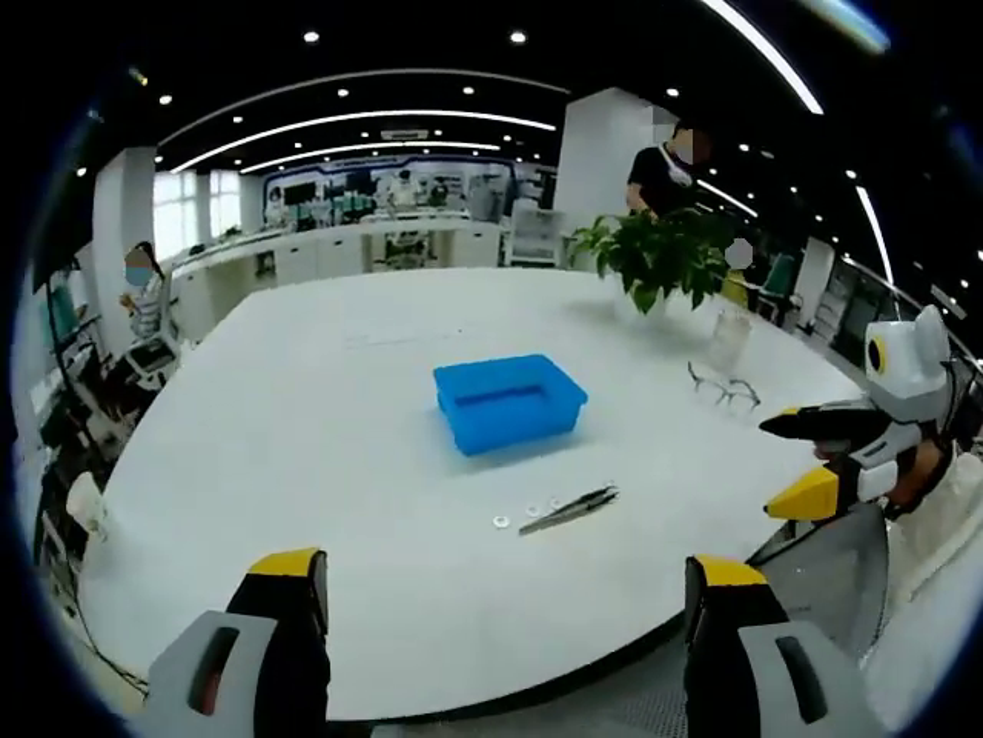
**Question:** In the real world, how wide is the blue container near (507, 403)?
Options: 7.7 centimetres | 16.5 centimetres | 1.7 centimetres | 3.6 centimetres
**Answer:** 16.5 centimetres

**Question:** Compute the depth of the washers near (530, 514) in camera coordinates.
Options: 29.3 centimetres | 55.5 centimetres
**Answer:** 29.3 centimetres

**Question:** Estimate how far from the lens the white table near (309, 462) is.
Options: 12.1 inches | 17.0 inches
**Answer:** 12.1 inches

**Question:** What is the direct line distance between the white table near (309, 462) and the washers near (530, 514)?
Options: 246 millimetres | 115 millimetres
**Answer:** 246 millimetres

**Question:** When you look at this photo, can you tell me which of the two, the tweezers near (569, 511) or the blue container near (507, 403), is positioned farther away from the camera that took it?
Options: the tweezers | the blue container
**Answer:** the blue container

